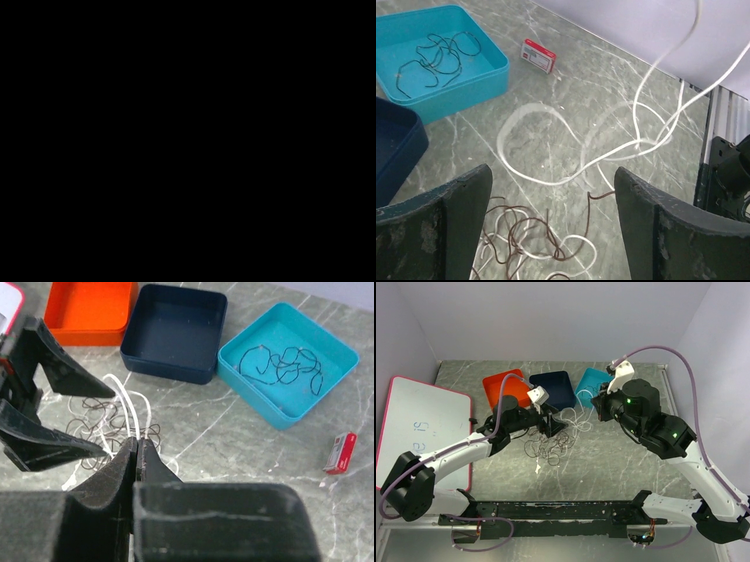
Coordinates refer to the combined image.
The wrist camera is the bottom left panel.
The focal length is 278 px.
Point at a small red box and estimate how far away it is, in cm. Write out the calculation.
Location: (339, 452)
Opposite edges: (333, 474), (349, 432)
Size in the image = sqrt((349 - 333)^2 + (474 - 432)^2) = 45 px
Actual size: about 7.5 cm
Depth = focal length * actual size / size in the image = 278 * 7.5 / 45 = 46.3 cm
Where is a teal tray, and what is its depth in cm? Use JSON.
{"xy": [304, 391], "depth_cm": 52.2}
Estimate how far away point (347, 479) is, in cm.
46.4
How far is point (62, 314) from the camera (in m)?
0.642
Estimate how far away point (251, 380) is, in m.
0.543
